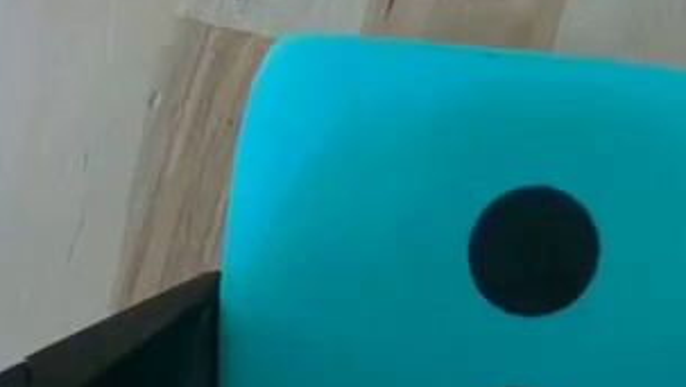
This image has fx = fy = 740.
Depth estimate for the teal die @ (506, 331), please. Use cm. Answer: It's 9.3 cm away.
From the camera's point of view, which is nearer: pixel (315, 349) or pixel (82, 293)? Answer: Pixel (315, 349), I think.
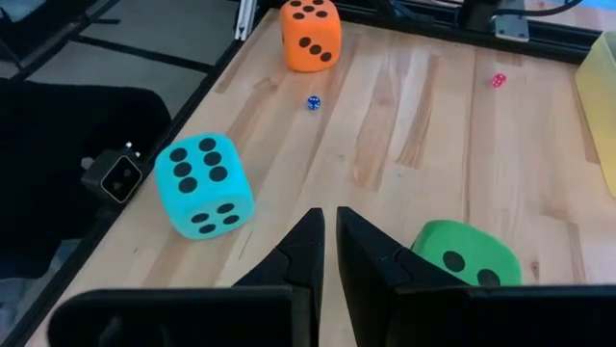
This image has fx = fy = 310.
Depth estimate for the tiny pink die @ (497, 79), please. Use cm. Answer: It's 46.3 cm away.
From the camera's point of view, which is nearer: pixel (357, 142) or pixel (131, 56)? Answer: Pixel (357, 142), I think.
